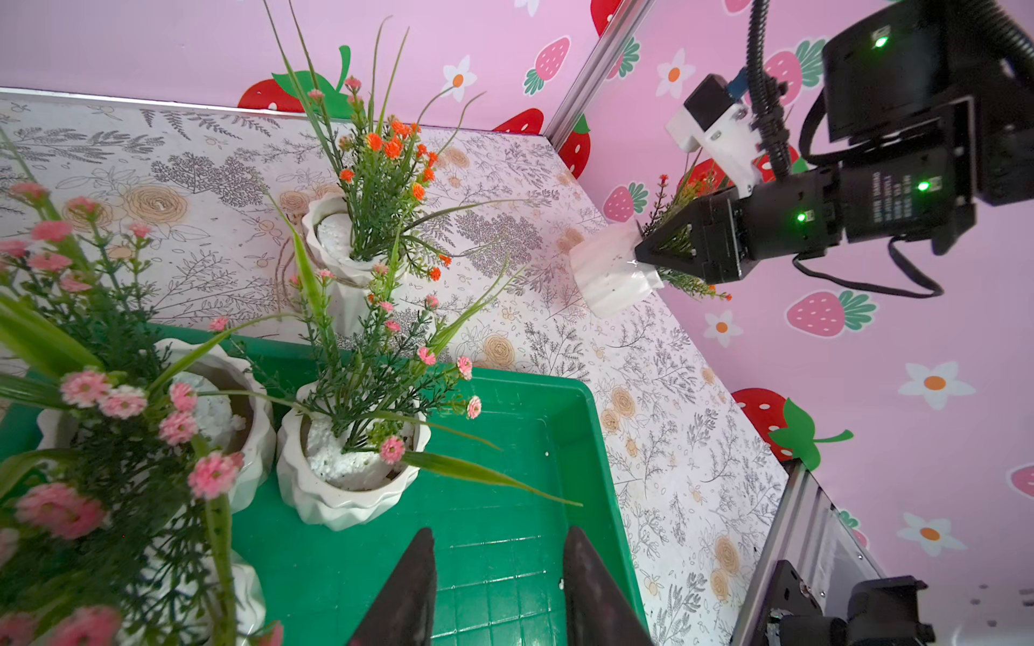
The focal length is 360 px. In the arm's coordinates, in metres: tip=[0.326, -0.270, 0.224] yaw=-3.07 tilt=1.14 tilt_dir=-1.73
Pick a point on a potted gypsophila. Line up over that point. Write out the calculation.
Potted gypsophila: at (353, 436)
Going straight down, the gripper lands at: (367, 583)
Offset right in the image ≈ -0.034 m
Offset up in the image ≈ 0.065 m
Image right, in the arm's axes = (cos(yaw), sin(yaw)) = (cos(-3.07), sin(-3.07)) = (-0.997, -0.072)
Image up, in the arm's axes = (-sin(yaw), cos(yaw)) = (0.072, -0.997)
Move = offset right × image right + offset up × image up = -0.034 × (-0.997, -0.072) + 0.065 × (0.072, -0.997) = (0.039, -0.062) m
Target = tip + move = (0.326, -0.270) + (0.039, -0.062) = (0.365, -0.332) m
Distance to move = √(0.039² + (-0.062)²) = 0.073 m
Lined up already (within 0.02 m)? 0.073 ≥ 0.02, so no
